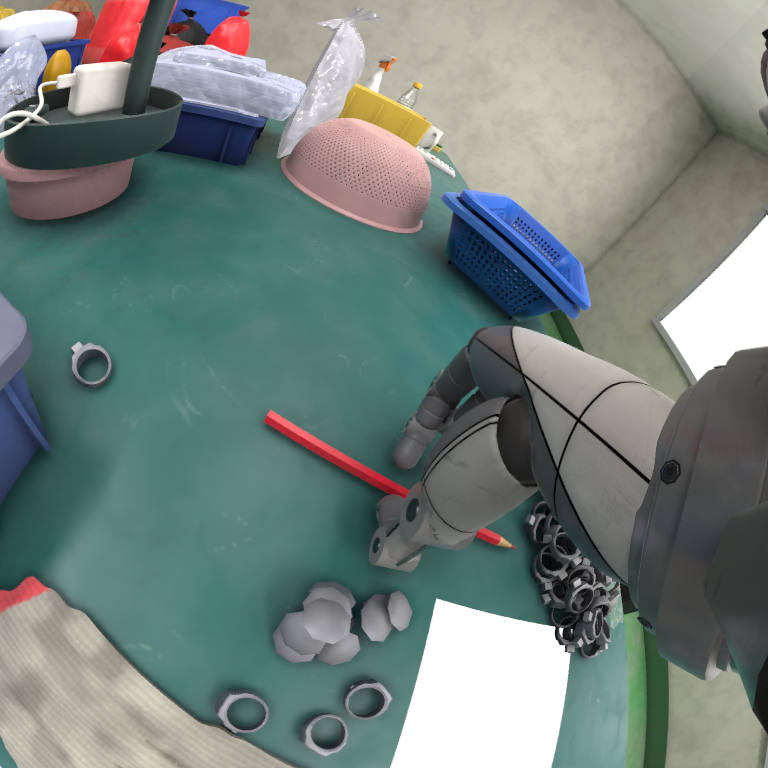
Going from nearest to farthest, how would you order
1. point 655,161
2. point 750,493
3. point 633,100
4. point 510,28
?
point 750,493
point 510,28
point 633,100
point 655,161

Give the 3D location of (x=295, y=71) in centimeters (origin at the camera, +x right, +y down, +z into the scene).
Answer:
(-61.8, -218.3, 158.8)

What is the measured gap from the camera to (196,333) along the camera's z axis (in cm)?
17.2

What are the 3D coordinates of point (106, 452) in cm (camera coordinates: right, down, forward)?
(-12.3, 3.0, 11.3)

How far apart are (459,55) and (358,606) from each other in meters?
2.738

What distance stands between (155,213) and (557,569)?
1.320 ft

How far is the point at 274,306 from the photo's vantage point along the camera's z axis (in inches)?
8.45

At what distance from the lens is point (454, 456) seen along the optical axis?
0.090m

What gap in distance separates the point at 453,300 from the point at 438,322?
59 millimetres

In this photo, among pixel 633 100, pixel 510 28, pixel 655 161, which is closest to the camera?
pixel 510 28

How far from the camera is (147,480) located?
11.8 cm

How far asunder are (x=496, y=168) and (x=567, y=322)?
1538 mm

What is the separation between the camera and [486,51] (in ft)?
4.676

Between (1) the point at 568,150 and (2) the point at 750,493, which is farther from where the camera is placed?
(1) the point at 568,150

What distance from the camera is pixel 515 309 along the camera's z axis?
39.9cm

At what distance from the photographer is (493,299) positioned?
0.382m

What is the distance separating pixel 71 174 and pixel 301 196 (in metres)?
0.245

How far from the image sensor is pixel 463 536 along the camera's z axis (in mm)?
102

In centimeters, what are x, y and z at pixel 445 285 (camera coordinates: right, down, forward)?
(6.8, -11.0, 36.1)

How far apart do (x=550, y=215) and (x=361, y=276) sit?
9.375 feet

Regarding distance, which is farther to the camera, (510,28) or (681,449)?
(510,28)

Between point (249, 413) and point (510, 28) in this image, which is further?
point (510, 28)

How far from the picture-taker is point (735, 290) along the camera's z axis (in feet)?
4.296
